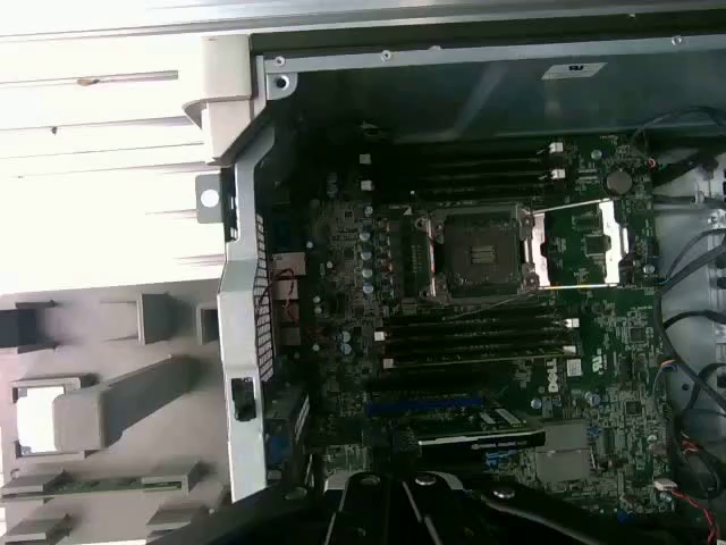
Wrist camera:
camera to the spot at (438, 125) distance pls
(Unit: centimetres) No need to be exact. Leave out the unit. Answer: 33
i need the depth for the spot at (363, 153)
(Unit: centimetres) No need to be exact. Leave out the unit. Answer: 35
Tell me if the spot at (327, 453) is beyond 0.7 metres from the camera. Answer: No
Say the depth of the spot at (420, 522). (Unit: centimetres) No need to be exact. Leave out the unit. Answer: 10
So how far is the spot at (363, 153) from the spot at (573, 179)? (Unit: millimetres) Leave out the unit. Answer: 171
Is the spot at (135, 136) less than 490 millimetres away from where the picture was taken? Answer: Yes
